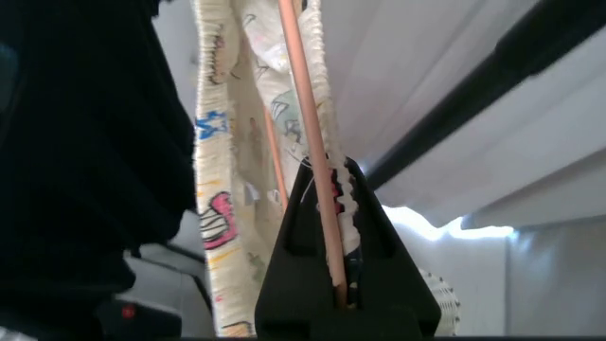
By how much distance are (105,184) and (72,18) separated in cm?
19.9

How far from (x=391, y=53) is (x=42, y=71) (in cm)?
59.0

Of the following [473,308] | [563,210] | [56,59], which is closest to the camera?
[56,59]

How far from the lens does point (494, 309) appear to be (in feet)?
3.918

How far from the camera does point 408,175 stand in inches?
38.86

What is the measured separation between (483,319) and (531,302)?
0.182 meters

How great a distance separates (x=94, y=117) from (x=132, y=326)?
0.630 meters

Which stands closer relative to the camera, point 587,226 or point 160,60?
point 160,60

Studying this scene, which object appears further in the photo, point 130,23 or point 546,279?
point 546,279

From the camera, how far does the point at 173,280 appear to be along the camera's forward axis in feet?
2.682

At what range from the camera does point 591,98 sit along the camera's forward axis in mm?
550

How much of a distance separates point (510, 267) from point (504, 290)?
9.8 cm

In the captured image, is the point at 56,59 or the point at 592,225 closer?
the point at 56,59

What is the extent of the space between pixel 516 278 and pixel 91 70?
150.6 cm

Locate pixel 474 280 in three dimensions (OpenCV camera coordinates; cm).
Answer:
(68.5, 44.0, 121.4)

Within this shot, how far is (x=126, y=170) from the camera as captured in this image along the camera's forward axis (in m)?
0.435

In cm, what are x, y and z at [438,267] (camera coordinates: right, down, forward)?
(54.1, 38.6, 121.5)

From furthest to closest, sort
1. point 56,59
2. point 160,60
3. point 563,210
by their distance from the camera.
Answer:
point 563,210 → point 160,60 → point 56,59

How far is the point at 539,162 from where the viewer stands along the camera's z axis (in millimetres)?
740

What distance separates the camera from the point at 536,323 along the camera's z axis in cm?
109.4

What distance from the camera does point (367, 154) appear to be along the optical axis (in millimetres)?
1016

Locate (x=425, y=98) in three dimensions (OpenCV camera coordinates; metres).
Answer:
(0.289, -0.171, 0.721)

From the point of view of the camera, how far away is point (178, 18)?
0.791 meters
